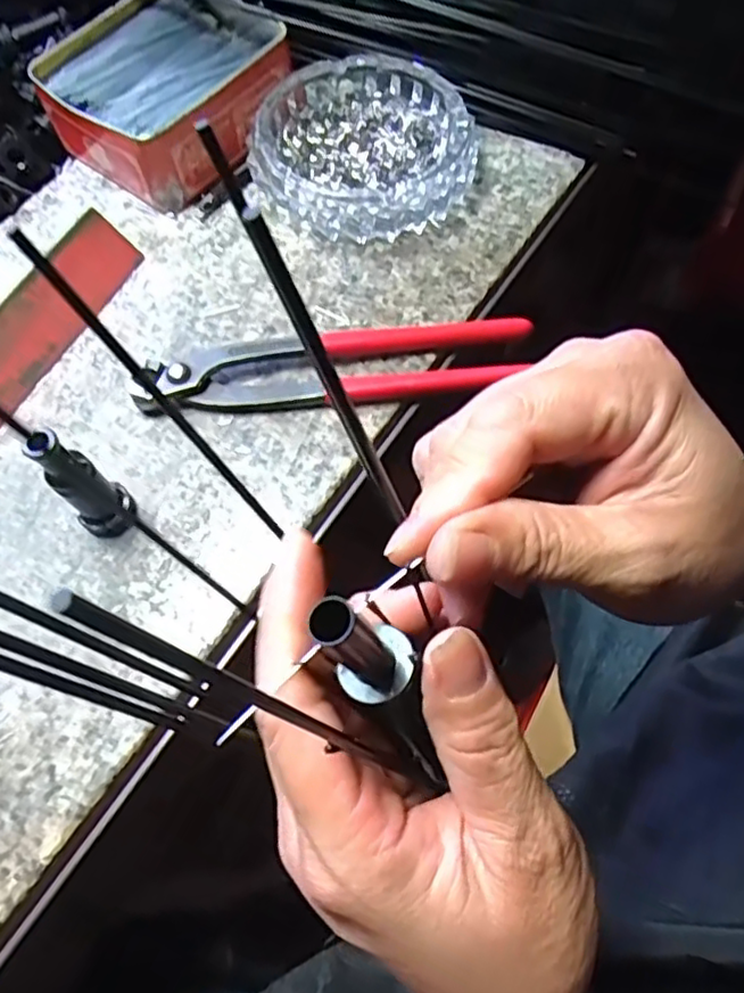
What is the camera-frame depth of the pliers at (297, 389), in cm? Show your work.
Edge pixels: (130, 396), (524, 365)
Physical size parallel to the image plane ~ 19.6 cm
Size in the image = sqrt((524 - 130)**2 + (396 - 365)**2) = 395 px
Focal length ~ 700 px
Distance from the camera = focal length * physical size / size in the image = 700 * 19.6 / 395 = 34.7 cm
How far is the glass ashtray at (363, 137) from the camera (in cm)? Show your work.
Edge pixels: (248, 150), (478, 148)
Physical size parallel to the image plane ~ 12.9 cm
Size in the image = sqrt((478 - 248)**2 + (150 - 148)**2) = 230 px
Distance from the camera = focal length * physical size / size in the image = 700 * 12.9 / 230 = 39.3 cm
